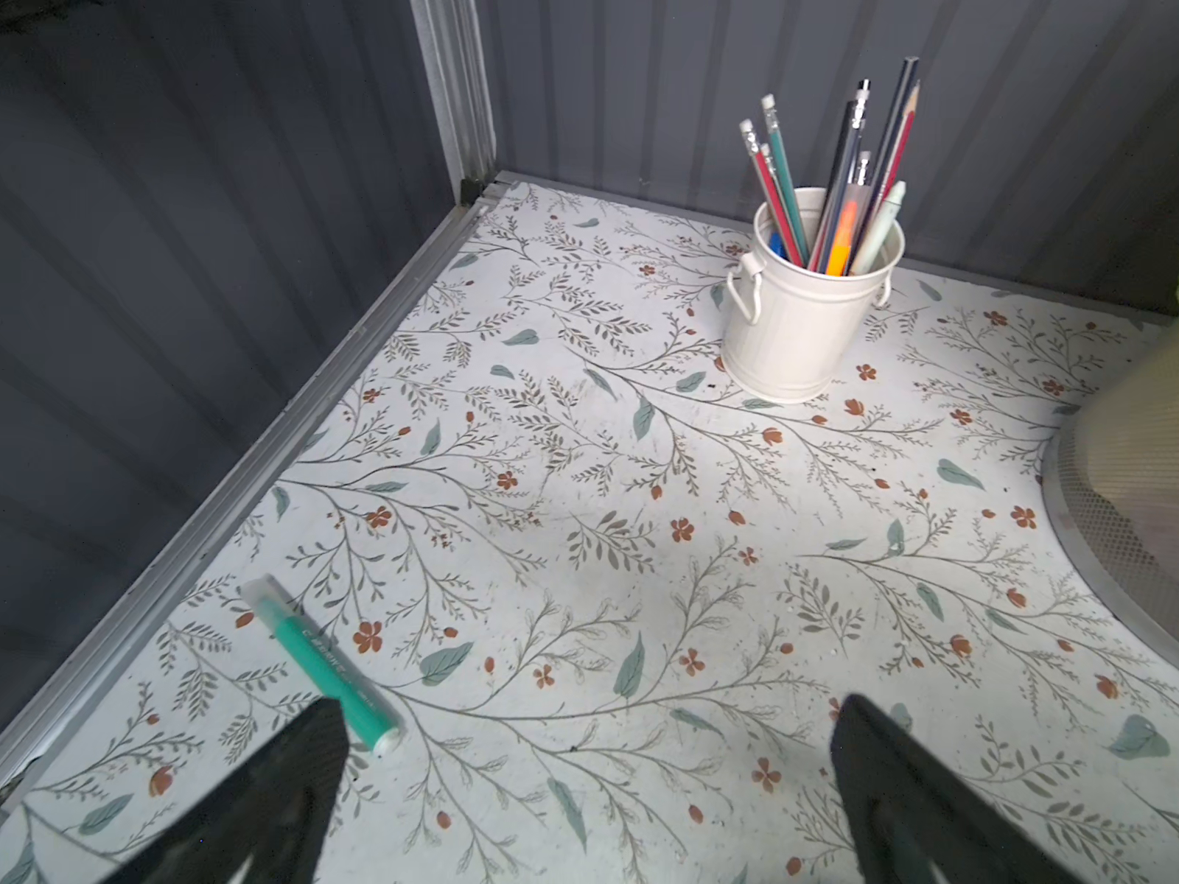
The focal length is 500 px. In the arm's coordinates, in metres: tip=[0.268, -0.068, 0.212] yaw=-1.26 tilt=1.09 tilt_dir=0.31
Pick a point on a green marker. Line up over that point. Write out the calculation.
Green marker: pixel (329, 670)
Where the gripper would land: (584, 784)
Error right in the image: about -0.144 m
Error up in the image: about 0.051 m
Image right, in the arm's axes = (cos(yaw), sin(yaw)) = (cos(-1.26), sin(-1.26)) = (0.306, -0.952)
Image up, in the arm's axes = (-sin(yaw), cos(yaw)) = (0.952, 0.306)
Move = error right * image right + error up * image up = -0.144 * (0.306, -0.952) + 0.051 * (0.952, 0.306) = (0.004, 0.153) m
Goal = tip + move = (0.268, -0.068) + (0.004, 0.153) = (0.272, 0.085) m
Length of the move = sqrt(0.004^2 + 0.153^2) = 0.153 m
Lined up before moving (within 0.02 m)? 0.153 >= 0.02, so no
